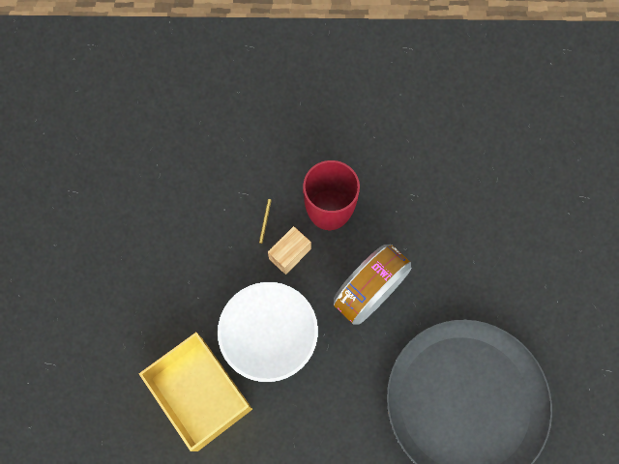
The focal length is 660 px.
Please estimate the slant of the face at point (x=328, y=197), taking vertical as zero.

90 degrees

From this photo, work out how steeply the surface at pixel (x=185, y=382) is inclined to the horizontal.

0 degrees

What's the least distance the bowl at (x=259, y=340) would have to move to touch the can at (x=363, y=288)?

0.021 m

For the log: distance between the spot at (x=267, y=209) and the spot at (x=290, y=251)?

0.068 m

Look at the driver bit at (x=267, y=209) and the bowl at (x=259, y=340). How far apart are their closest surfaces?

0.058 m

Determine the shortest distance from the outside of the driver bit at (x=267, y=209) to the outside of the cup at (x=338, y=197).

0.042 m

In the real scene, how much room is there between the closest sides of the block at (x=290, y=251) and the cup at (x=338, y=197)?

0.020 m

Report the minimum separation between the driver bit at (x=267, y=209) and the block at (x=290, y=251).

0.018 m

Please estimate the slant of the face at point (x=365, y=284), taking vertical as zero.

70 degrees

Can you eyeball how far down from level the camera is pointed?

72 degrees

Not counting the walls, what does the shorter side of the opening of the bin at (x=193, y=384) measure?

0.063 m

